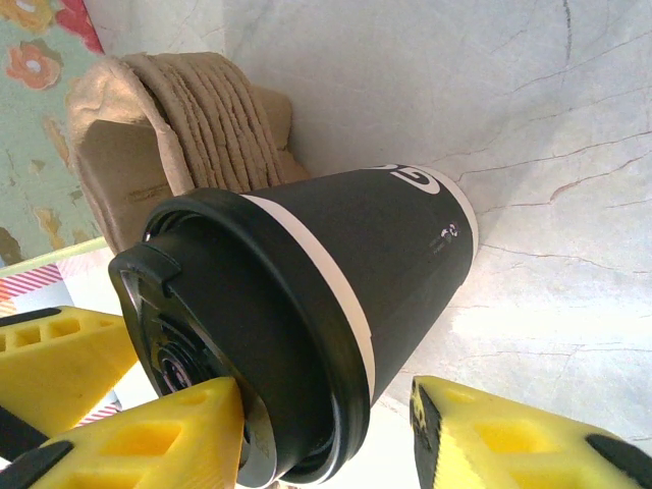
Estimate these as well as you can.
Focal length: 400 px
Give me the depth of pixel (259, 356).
approx. 8.1 cm
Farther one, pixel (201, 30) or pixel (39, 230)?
pixel (39, 230)
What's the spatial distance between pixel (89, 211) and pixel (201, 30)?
approx. 16.1 cm
